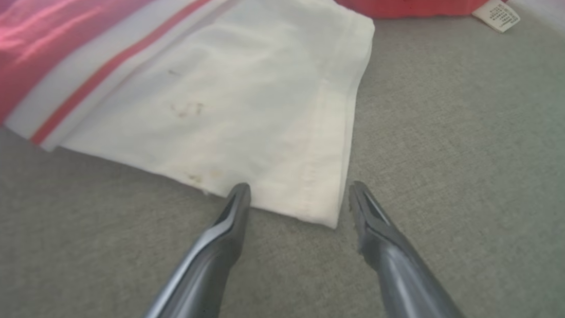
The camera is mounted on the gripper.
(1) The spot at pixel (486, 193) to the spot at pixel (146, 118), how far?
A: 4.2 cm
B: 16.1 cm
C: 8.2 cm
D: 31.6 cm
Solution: B
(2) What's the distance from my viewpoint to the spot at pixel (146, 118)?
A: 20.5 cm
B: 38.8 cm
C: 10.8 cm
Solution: C
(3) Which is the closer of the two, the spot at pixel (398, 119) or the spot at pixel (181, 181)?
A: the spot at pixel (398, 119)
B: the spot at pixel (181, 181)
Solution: B
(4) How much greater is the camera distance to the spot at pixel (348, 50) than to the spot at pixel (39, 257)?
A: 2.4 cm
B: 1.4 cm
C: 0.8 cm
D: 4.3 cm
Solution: D
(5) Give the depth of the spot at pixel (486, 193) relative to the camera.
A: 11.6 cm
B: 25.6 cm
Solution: A
